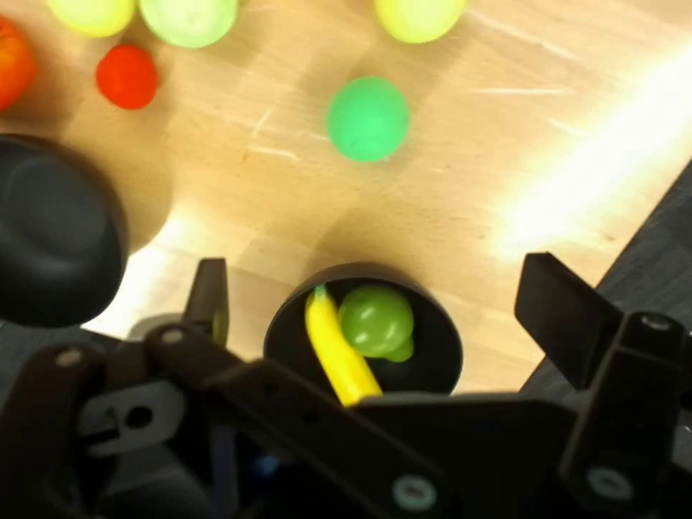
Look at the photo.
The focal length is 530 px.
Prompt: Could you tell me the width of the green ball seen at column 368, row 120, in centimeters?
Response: 6.1 centimeters

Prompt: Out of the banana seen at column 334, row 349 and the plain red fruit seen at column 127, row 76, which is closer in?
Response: The plain red fruit

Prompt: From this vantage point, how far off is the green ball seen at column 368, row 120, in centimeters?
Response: 37.8 centimeters

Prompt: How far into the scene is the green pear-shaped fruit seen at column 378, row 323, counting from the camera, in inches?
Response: 17.5 inches

